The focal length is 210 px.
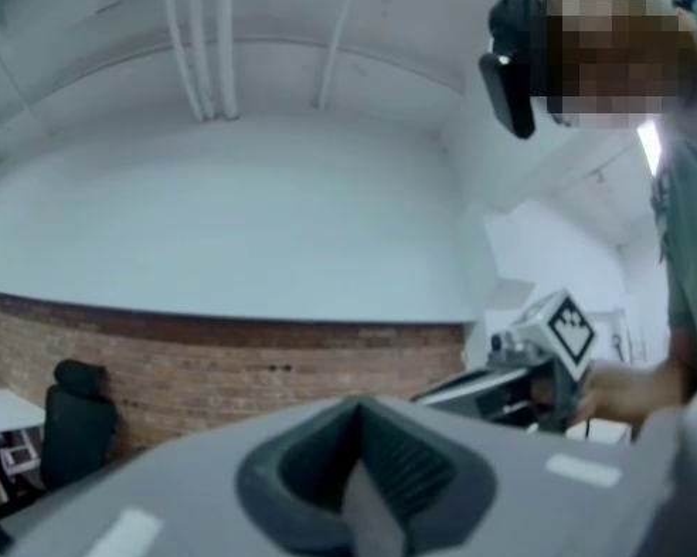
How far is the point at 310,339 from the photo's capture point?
1.01 m

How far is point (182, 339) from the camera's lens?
0.85 m

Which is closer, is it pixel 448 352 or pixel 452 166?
pixel 448 352

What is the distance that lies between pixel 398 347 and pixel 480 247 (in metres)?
0.76

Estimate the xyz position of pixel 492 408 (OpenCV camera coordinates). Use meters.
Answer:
(0.125, 0.114, 0.146)

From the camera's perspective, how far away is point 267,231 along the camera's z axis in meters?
1.00

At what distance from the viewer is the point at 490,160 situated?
3.836ft

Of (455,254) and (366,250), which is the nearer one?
(366,250)

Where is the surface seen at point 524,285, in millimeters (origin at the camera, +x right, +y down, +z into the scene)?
(1079, 30, 1083)

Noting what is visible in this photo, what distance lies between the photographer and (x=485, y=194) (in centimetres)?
123.8

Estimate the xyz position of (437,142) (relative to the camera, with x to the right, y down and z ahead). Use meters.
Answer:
(0.784, -1.248, 1.692)

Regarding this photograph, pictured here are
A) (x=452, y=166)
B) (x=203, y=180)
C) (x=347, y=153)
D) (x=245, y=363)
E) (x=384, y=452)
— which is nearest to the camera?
(x=384, y=452)

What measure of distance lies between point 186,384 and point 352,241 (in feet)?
3.47

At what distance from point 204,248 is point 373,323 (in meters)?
0.91

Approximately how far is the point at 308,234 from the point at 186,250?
0.59 metres

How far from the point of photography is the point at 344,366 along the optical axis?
3.286 feet

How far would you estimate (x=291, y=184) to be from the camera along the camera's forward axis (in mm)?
1134

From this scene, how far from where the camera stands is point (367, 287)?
1.03m

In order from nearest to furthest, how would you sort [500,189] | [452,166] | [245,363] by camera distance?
[245,363] < [500,189] < [452,166]

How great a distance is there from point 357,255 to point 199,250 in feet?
2.49

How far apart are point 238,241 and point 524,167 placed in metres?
1.57

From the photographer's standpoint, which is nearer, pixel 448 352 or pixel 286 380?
pixel 286 380

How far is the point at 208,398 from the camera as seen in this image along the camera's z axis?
79.5 centimetres
